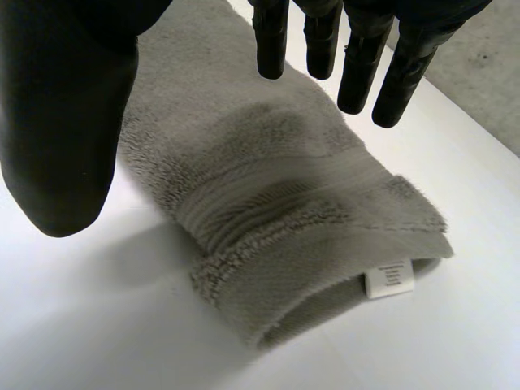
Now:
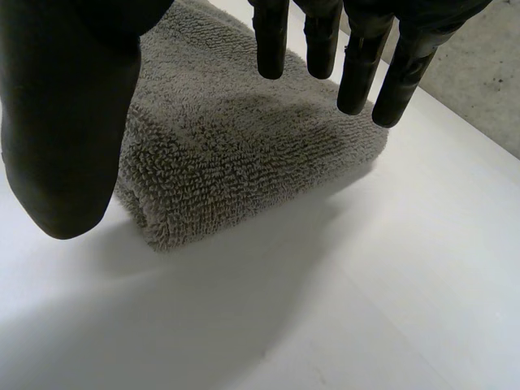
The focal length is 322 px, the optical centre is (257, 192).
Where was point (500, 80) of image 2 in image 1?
[485, 57]
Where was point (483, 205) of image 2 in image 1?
[427, 175]
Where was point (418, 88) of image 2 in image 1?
hidden
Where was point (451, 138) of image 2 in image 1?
[420, 112]
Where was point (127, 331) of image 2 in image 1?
out of view
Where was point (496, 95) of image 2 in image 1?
[479, 72]
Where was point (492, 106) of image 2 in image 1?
[475, 83]
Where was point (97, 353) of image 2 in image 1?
out of view
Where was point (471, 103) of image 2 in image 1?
[455, 80]
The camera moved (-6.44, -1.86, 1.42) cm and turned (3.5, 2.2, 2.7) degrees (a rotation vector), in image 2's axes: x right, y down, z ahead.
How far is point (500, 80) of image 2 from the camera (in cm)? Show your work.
Same point in image 1: (485, 57)
Lens distortion: small
With the camera's turn undone = (485, 57) rotated by (-3.5, -2.2, -2.7) degrees = (456, 73)
Parallax in x = 456 - 500 = -44 px
Pixels from centre = 456 - 257 = 199 px
Depth = (focal length × move right - pixels from centre × move ahead) / parallax = (322 × (-6.44) - 199 × 1.42) / (-44) = (-2073.68 - 282.58) / (-44) = -2356.26 / (-44) = 53.6 cm
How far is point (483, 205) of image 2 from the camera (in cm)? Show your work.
Same point in image 1: (427, 175)
Lens distortion: small
With the camera's turn undone = (427, 175) rotated by (-3.5, -2.2, -2.7) degrees = (411, 187)
Parallax in x = 411 - 483 = -72 px
Pixels from centre = 411 - 257 = 154 px
Depth = (focal length × move right - pixels from centre × move ahead) / parallax = (322 × (-6.44) - 154 × 1.42) / (-72) = (-2073.68 - 218.68) / (-72) = -2292.36 / (-72) = 31.8 cm
